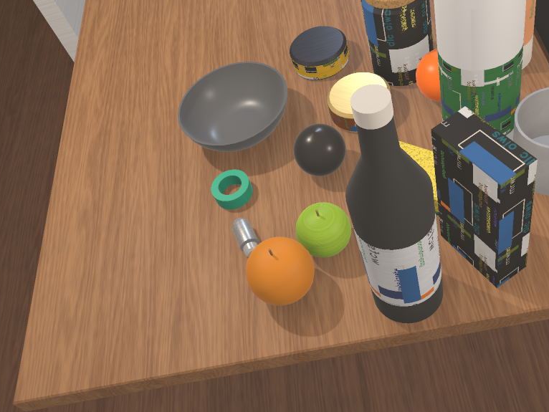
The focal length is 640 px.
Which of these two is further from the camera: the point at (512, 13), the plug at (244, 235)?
The plug at (244, 235)

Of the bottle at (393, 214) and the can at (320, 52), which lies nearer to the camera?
The bottle

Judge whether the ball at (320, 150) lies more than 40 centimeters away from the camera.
Yes

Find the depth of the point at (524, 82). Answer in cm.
~83.8 centimeters

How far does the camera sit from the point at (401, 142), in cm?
~78.9 centimeters

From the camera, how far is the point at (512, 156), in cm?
~55.3 centimeters

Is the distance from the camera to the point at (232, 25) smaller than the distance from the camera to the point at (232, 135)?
No

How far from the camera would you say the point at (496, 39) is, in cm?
~62.8 centimeters

